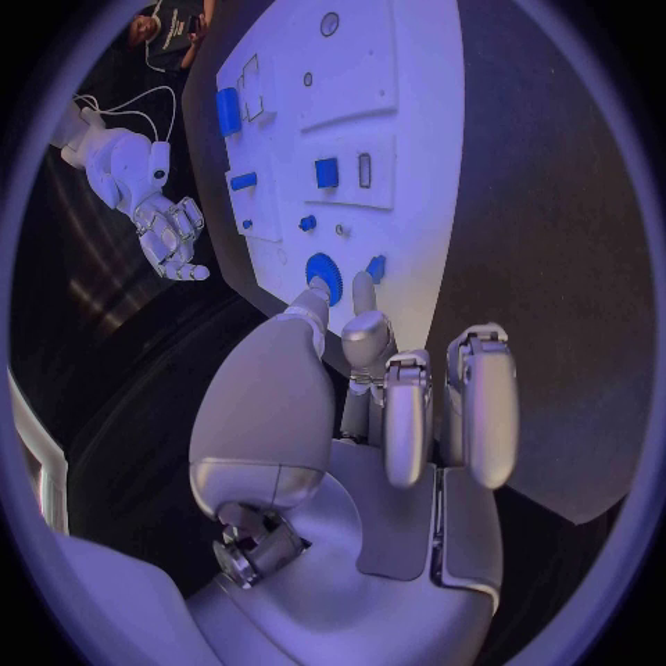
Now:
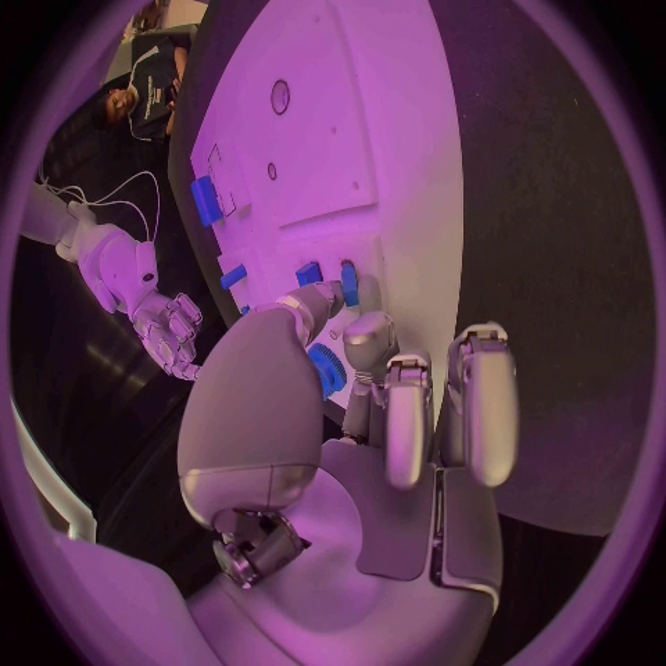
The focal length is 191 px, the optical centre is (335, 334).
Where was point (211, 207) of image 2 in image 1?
[231, 116]
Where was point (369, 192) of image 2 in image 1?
[393, 98]
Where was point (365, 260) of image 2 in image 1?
[381, 154]
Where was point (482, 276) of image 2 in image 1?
[478, 178]
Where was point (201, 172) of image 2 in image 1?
[228, 84]
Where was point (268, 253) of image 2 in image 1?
[284, 159]
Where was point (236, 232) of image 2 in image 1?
[253, 143]
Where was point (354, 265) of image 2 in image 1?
[370, 159]
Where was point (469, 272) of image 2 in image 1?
[467, 173]
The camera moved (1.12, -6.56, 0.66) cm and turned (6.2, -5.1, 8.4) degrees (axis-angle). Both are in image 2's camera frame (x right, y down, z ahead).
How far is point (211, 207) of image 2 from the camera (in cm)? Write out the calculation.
In image 1: (231, 116)
Lens distortion: too large to triangulate
Estimated depth ≈ 21.8 cm
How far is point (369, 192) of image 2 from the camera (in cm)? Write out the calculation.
In image 1: (393, 98)
Lens distortion: too large to triangulate
Estimated depth ≈ 9.9 cm
